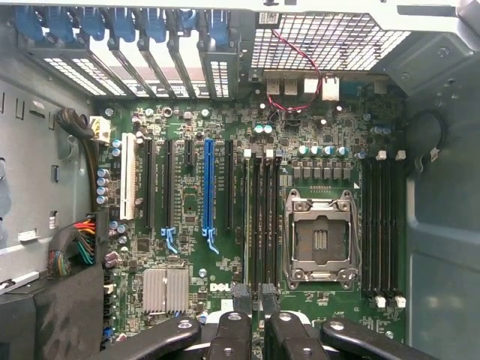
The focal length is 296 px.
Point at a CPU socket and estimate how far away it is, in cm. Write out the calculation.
Location: (321, 240)
Opposite edges: (321, 199), (321, 281)
Size in the image = 281 - 199 = 82 px
True size: about 8.3 cm
Distance = focal length * true size / size in the image = 296 * 8.3 / 82 = 30.0 cm
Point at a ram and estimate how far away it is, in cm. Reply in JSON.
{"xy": [248, 217], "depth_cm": 30.4}
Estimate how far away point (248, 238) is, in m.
0.305
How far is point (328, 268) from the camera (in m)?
0.302
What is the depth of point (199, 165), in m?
0.309
